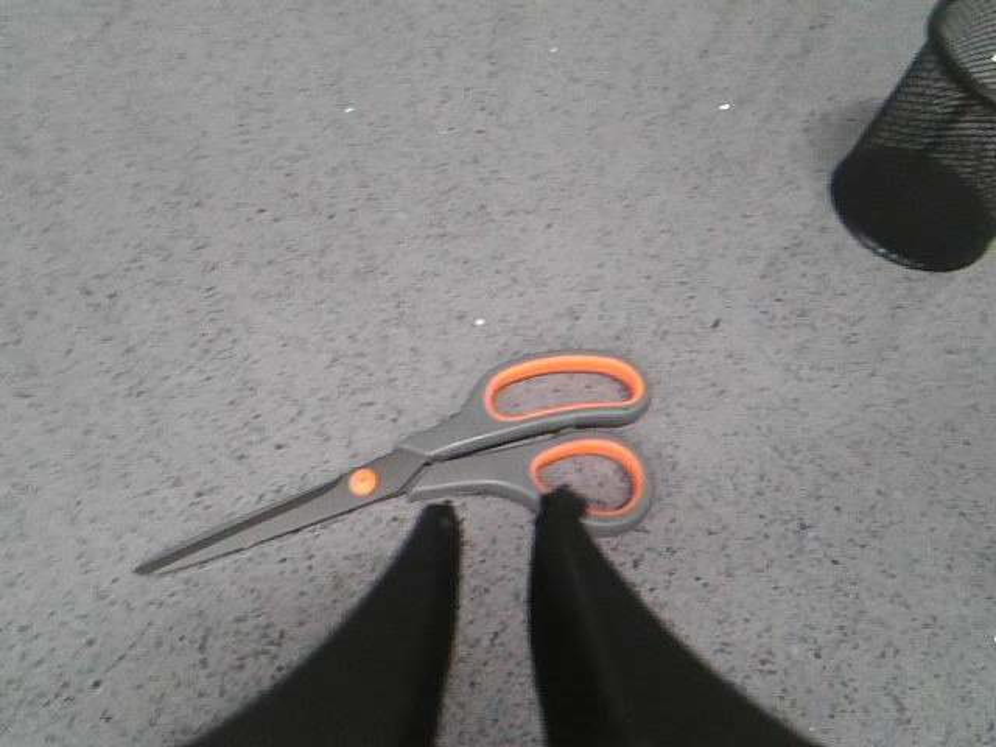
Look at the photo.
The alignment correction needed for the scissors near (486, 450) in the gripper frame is 2 mm left and 75 mm down.
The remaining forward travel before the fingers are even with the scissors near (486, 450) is 173 mm.
